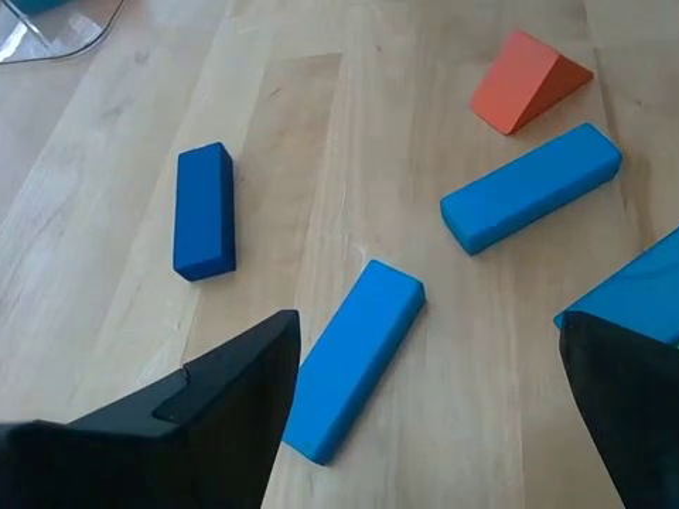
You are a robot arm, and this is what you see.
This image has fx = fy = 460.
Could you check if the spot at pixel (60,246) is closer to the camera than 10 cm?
nope
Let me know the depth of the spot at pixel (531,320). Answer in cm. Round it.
17 cm or so.
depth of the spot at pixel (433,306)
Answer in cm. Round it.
About 18 cm.
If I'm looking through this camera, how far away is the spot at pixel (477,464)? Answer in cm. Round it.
The camera is 15 cm from the spot at pixel (477,464).
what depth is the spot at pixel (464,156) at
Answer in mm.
It's about 217 mm away.
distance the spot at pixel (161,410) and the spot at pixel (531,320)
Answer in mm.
Close to 145 mm.
